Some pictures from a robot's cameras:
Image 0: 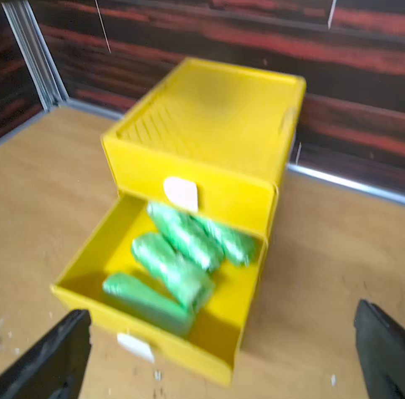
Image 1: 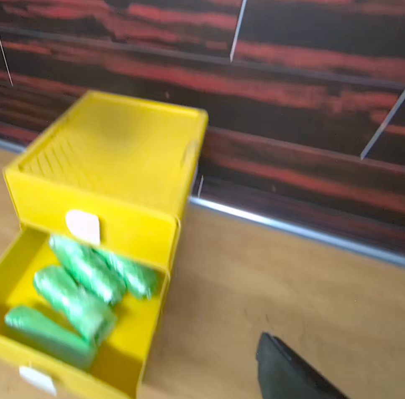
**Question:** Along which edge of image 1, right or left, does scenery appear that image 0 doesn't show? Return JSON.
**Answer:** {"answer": "right"}

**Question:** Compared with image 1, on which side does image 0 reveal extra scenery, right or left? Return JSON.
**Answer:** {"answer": "left"}

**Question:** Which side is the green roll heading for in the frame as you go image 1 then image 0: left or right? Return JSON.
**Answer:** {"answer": "right"}

